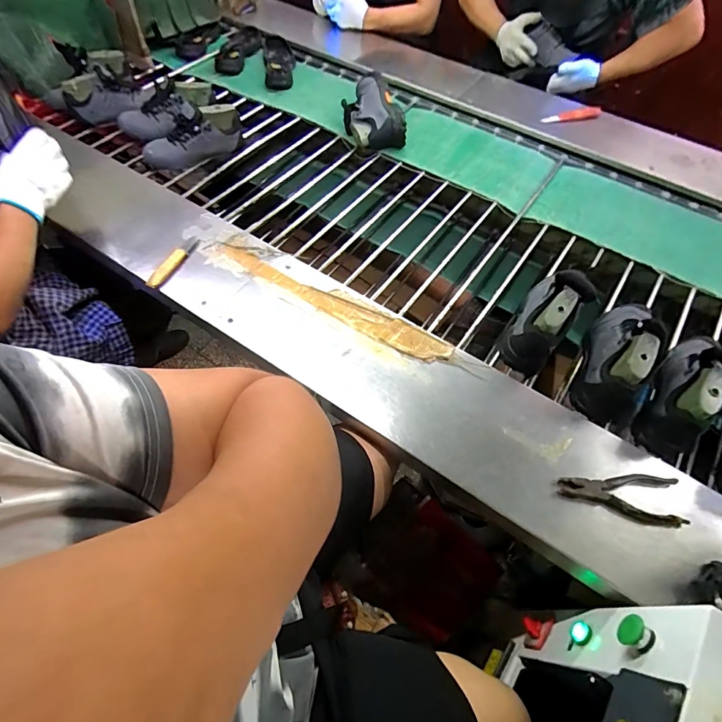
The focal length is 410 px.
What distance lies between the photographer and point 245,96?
54.60 inches

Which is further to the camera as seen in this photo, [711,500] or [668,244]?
[668,244]

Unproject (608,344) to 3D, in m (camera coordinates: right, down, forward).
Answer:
(0.461, -0.027, 0.796)

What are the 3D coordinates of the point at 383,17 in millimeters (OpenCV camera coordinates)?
(79, -1324, 1658)

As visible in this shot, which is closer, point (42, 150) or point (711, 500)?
point (711, 500)

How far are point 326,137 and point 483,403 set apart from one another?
1041 mm

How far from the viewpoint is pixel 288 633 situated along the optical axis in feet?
1.542

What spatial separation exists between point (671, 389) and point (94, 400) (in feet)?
2.847

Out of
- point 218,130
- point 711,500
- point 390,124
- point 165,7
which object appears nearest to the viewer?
point 711,500

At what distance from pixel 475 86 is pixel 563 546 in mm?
1594

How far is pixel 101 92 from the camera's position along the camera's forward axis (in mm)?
1125

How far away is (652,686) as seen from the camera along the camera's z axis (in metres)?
0.444

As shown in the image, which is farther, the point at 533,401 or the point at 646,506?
the point at 533,401

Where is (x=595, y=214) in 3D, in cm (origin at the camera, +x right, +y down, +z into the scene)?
(63.2, -39.4, 117.3)

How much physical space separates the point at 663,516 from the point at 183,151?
129.4 cm

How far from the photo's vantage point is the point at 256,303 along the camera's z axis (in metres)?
0.834

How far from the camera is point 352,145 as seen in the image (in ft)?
4.209

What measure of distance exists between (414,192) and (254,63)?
29.22 inches

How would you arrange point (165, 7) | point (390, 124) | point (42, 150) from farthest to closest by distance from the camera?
point (165, 7)
point (390, 124)
point (42, 150)

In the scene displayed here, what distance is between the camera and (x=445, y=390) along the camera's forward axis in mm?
762

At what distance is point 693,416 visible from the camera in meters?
0.686

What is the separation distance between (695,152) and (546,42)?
637mm

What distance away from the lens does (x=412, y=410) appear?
2.381 feet
